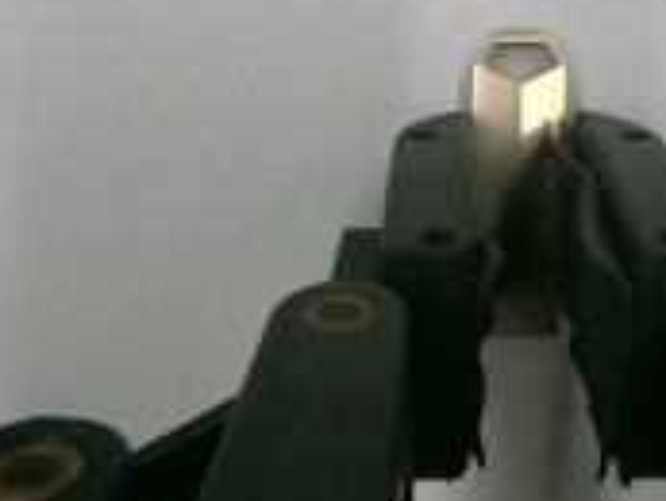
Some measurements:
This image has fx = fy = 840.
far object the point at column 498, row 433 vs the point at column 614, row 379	point at column 498, row 433
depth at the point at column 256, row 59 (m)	0.111
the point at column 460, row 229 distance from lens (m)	0.079
